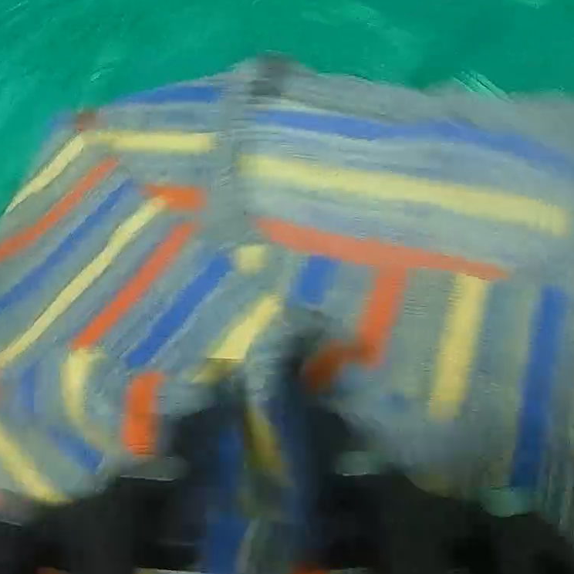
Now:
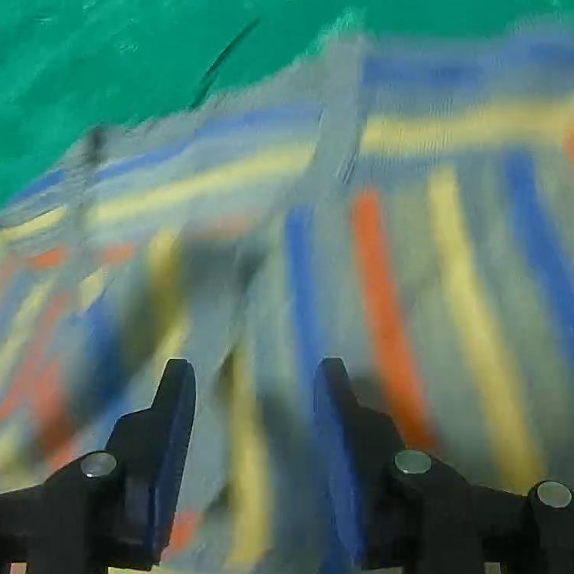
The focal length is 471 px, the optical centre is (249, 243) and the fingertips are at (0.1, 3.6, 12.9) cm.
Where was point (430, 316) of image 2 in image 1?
out of view
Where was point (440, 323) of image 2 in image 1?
out of view
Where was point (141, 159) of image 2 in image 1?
[337, 121]
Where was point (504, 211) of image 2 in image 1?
out of view
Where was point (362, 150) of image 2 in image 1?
out of view
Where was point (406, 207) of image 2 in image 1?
out of view
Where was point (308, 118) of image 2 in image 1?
[572, 175]
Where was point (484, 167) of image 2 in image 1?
out of view
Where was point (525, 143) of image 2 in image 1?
out of view
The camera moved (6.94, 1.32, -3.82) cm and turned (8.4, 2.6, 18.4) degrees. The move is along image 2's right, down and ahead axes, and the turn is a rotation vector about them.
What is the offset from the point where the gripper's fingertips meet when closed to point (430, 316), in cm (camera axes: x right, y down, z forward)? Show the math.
In image 1: out of view, so can't triangulate
Depth by eye ≈ 12.8 cm
Right of the camera ≈ 5.3 cm
Down from the camera ≈ 2.1 cm
Offset = (right, down, depth) - fingertips = (5.3, 2.1, 12.8) - (0.1, 3.6, 12.9) = (5.2, -1.5, -0.1) cm
Would closing now pinch that exact spot? no
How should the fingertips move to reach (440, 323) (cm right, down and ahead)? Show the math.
In image 1: out of view, so can't triangulate
Depth by eye ≈ 12.6 cm
Right of the camera ≈ 5.5 cm
Down from the camera ≈ 2.3 cm
Offset = (right, down, depth) - fingertips = (5.5, 2.3, 12.6) - (0.1, 3.6, 12.9) = (5.4, -1.3, -0.3) cm
Would closing now pinch that exact spot? no
